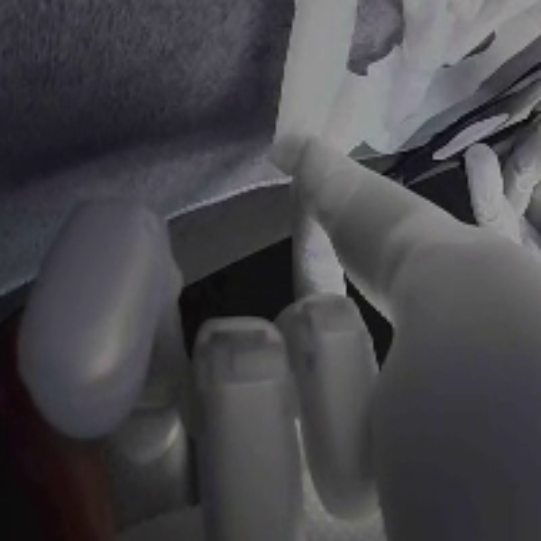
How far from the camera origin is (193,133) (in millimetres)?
111

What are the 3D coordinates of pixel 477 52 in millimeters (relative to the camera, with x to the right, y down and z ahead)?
(89, -82, 136)

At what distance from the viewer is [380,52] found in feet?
0.373

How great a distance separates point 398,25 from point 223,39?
0.059m

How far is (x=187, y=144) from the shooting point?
11.5 cm

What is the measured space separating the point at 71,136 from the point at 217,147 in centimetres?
5.3

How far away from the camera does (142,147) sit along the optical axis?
4.05 inches

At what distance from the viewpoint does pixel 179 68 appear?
8.3 centimetres

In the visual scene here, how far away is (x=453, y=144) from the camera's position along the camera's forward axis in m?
0.293

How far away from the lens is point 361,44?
107 mm

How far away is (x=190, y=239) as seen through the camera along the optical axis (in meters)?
0.206

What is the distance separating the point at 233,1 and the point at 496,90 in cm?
21.4

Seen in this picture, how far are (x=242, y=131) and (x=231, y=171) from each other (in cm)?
2.5

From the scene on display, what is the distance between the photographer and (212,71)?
0.294 ft

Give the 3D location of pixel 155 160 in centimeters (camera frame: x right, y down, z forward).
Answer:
(-3.7, -2.7, 11.3)

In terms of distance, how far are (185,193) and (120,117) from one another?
5.8 centimetres

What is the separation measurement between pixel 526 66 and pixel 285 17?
195 millimetres

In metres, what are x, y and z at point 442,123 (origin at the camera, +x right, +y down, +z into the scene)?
(0.116, -0.085, 0.228)
